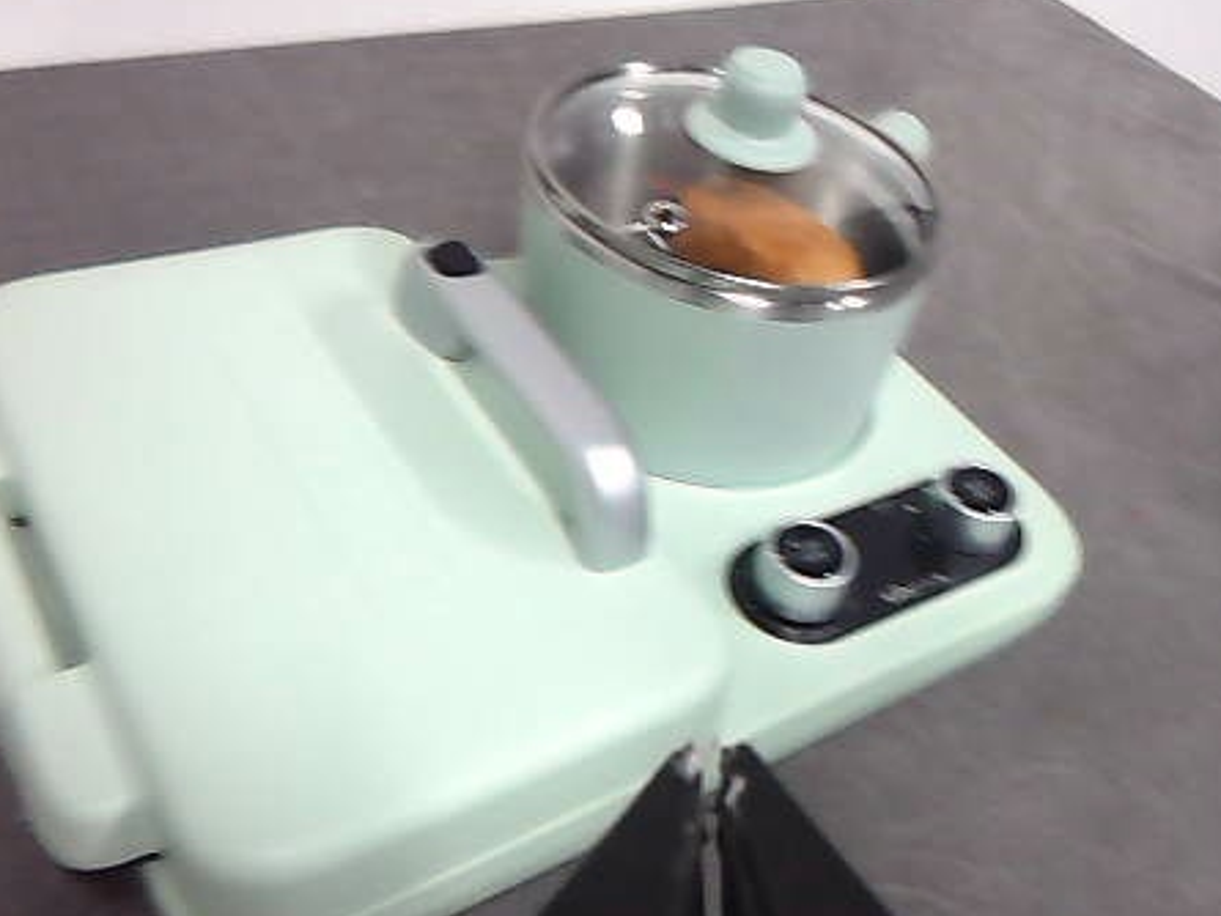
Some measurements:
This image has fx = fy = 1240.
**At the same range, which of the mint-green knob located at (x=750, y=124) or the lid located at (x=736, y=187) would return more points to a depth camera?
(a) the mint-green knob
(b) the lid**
b

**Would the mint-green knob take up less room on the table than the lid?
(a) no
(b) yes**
b

